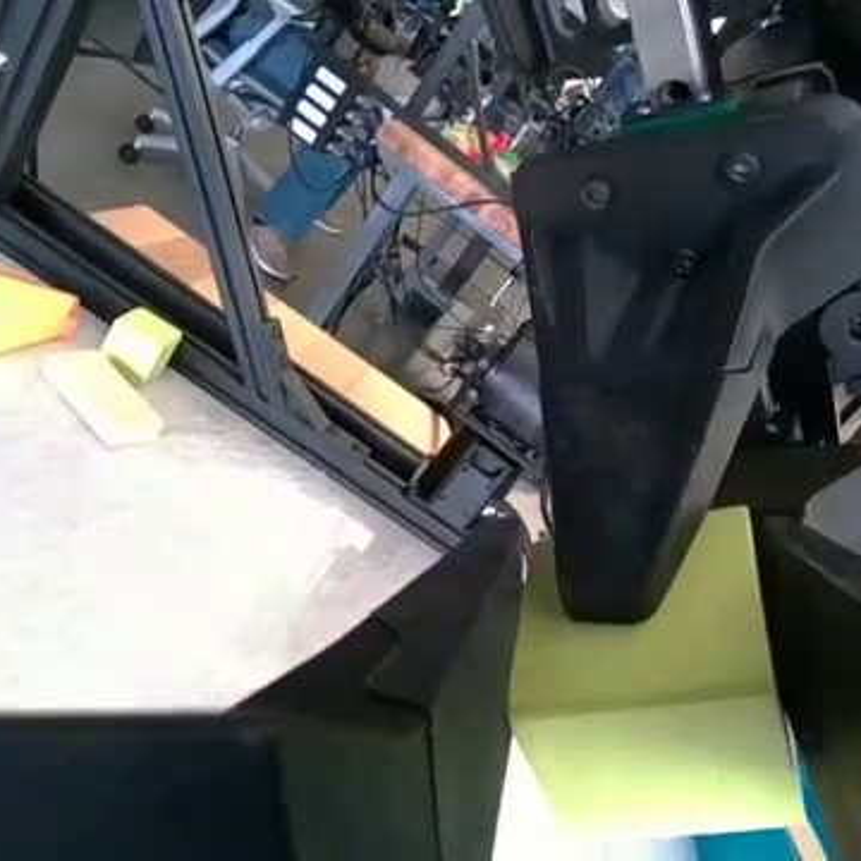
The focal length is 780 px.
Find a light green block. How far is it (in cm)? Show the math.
Position in the image: (646, 721)
Opposite edges: (510, 714), (771, 665)
Apparent span = sqrt((771 - 510)^2 + (714 - 665)^2) = 266 px
Real span ≈ 3.1 cm
Depth = focal length * real span / apparent span = 780 * 3.1 / 266 = 9.1 cm
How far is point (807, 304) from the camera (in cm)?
12.7
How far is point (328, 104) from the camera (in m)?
1.859
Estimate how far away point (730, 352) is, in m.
0.111
